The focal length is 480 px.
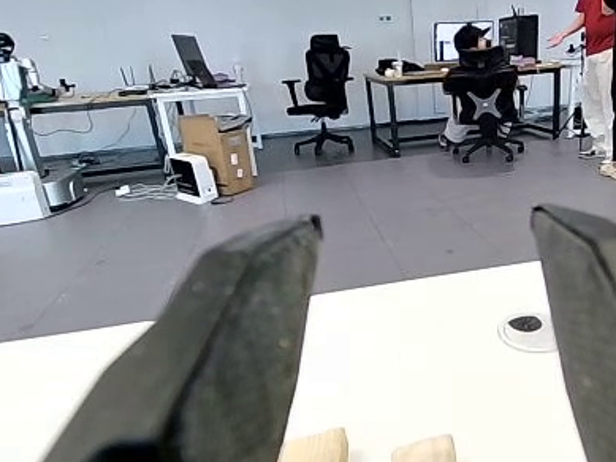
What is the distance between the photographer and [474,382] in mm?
319

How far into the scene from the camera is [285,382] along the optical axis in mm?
83

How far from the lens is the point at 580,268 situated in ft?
0.219

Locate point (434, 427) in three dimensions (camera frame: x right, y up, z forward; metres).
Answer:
(0.076, -0.119, 0.286)

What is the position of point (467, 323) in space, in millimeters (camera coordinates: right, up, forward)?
(131, -77, 381)

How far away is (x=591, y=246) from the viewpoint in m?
0.064

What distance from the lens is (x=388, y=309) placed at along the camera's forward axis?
1.373ft

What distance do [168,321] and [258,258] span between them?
0.048 ft

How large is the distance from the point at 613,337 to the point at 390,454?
244 millimetres

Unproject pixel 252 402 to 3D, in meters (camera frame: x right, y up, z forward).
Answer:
(-0.007, -0.024, 0.072)

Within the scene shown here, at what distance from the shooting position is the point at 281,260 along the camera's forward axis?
0.264 feet

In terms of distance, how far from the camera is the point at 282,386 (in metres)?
0.081

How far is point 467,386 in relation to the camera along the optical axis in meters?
0.315

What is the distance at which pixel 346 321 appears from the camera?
41.1cm
